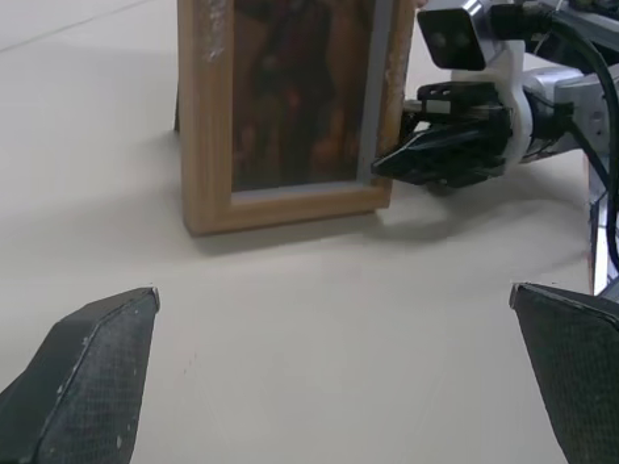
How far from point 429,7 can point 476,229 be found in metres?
0.13

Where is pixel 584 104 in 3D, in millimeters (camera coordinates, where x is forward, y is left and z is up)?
(338, -171, 79)

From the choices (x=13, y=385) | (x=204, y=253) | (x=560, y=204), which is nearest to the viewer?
(x=13, y=385)

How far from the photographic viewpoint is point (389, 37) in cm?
27.6

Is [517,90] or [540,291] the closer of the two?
[540,291]

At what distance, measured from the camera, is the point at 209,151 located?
0.25 metres

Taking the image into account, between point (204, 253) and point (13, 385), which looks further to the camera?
point (204, 253)

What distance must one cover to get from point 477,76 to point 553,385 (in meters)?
0.26

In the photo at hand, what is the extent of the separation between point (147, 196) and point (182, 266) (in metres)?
0.05

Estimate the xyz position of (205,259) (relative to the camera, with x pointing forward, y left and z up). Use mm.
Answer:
(249, 51, -14)

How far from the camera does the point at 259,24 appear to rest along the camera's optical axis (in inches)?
9.61

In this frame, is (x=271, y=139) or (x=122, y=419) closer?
(x=122, y=419)

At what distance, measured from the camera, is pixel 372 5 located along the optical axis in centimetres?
26.9

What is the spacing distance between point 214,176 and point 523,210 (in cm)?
21.9

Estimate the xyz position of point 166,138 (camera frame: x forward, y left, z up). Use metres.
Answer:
(0.314, 0.087, 0.056)

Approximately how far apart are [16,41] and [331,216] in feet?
0.87

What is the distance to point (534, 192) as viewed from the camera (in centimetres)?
38.0

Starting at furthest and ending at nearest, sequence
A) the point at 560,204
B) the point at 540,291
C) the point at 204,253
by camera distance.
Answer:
1. the point at 560,204
2. the point at 204,253
3. the point at 540,291

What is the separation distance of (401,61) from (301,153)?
7.2 centimetres

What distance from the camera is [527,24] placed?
0.28 metres

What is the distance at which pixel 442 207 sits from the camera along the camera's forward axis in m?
0.34

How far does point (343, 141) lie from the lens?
289mm

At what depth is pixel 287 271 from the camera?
0.848 feet
